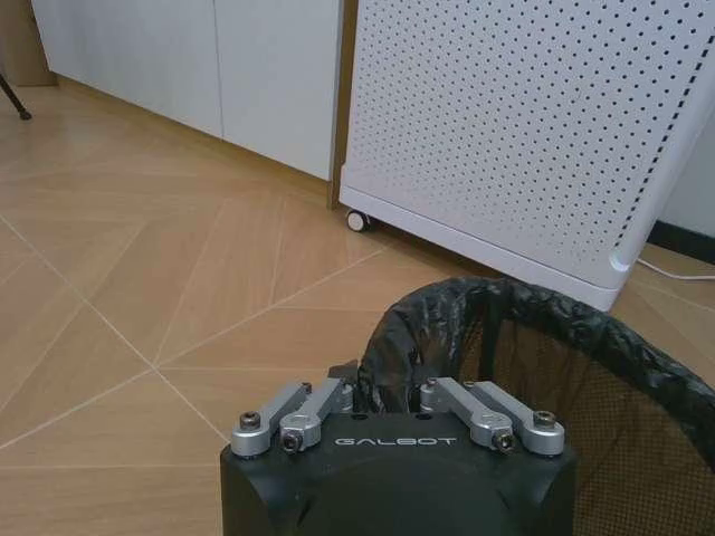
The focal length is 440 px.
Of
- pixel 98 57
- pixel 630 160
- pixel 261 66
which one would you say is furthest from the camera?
pixel 98 57

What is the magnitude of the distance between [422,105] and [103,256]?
63.1 cm

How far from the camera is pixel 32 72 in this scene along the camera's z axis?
1.793 metres

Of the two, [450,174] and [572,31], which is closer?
[572,31]

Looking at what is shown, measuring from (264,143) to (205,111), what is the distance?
0.252 m

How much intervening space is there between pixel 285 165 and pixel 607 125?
0.781 metres

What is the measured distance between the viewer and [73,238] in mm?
846

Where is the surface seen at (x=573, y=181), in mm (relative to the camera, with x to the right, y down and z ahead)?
(314, -136, 639)

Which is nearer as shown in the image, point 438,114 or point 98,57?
point 438,114

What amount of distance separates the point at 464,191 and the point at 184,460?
57.8cm

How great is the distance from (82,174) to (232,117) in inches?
15.96

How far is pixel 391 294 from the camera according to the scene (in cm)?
78.2

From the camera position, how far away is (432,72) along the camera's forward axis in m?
0.714

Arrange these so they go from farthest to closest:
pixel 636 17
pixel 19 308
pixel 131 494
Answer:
pixel 19 308 > pixel 636 17 > pixel 131 494

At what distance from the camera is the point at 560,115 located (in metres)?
0.618

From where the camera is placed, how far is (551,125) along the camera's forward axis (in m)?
0.630

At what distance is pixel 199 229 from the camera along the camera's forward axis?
0.922m

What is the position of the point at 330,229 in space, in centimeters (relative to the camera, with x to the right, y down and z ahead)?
(-6.1, -9.9, 96.8)

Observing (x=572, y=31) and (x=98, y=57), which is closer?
(x=572, y=31)

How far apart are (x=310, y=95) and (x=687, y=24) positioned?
0.661 m

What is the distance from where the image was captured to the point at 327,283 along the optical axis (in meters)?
0.792

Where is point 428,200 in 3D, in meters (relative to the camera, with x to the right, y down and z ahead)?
(0.129, -0.136, 0.809)

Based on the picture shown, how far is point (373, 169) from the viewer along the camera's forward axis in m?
0.865
